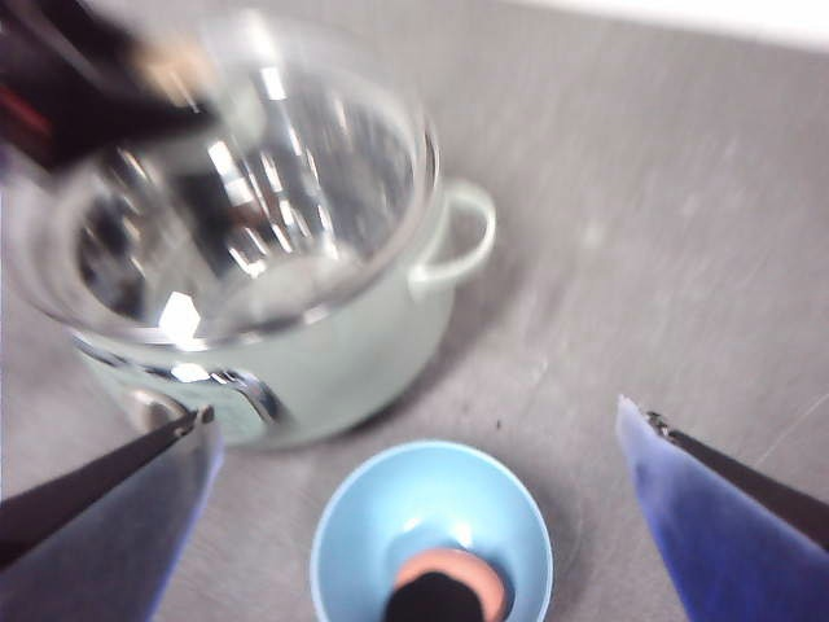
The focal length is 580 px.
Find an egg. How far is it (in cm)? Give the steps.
Pixel: (455, 575)
Opposite edges: (406, 561), (507, 598)
Span in pixels = sqrt((507 - 406)**2 + (598 - 561)**2) = 108 px
Real span ~ 5.5 cm
Depth = focal length * real span / span in pixels = 580 * 5.5 / 108 = 29.5 cm
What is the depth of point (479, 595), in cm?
29.9
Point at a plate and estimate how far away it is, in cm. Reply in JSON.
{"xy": [351, 518], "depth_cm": 32.2}
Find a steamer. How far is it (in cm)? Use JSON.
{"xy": [351, 351], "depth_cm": 31.6}
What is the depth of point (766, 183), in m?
0.503
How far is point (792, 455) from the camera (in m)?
0.363
